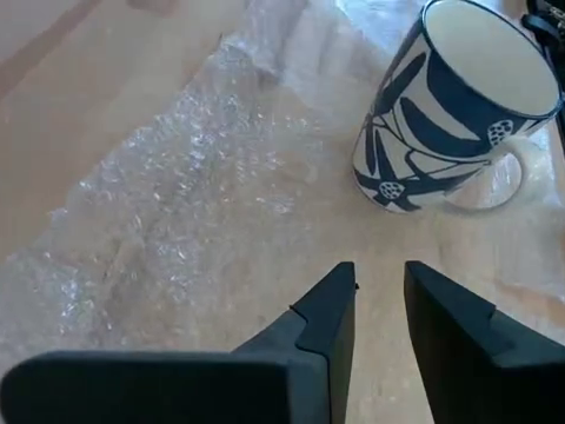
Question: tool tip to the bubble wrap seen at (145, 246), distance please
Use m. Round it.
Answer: 0.13 m

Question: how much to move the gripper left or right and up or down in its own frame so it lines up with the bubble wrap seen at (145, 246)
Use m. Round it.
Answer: 0.10 m left; 0.02 m down

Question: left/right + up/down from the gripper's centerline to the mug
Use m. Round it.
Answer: 0.05 m right; 0.05 m up

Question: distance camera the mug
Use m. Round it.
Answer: 0.16 m

